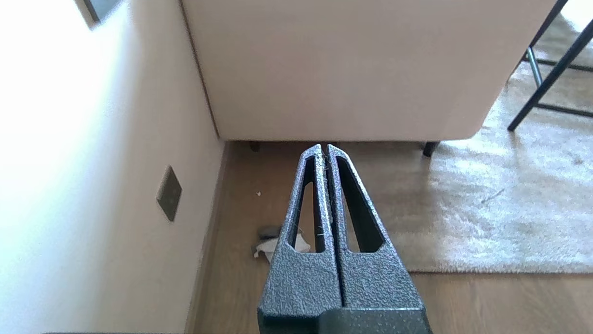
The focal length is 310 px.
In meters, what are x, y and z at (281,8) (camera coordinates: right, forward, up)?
(-0.034, 0.717, 0.356)

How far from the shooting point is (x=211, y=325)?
0.816 meters

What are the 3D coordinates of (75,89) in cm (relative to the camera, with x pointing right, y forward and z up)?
(-26.0, 37.0, 9.1)

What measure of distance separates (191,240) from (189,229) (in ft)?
0.118

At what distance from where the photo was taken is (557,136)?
1255 mm

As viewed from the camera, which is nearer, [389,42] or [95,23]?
[95,23]

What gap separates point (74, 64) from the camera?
1.212 feet

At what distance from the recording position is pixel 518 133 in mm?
1263

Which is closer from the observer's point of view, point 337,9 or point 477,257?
point 337,9

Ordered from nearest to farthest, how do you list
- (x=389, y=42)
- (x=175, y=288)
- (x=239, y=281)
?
(x=175, y=288) < (x=389, y=42) < (x=239, y=281)

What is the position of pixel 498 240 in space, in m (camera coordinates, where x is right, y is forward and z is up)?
(0.622, 0.962, -0.227)

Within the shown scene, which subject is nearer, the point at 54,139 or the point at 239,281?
the point at 54,139

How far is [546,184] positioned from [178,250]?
1.213 meters

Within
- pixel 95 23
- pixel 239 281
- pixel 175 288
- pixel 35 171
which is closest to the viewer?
pixel 35 171

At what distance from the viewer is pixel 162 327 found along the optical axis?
0.614m

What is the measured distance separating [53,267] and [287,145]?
944 millimetres

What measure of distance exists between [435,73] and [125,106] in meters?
0.745

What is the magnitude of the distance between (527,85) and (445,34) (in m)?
1.012

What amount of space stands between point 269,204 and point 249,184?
111 millimetres

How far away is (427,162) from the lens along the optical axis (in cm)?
116.4

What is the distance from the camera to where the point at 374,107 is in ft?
3.060

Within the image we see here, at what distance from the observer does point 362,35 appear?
0.764 metres

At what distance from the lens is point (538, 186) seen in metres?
1.096
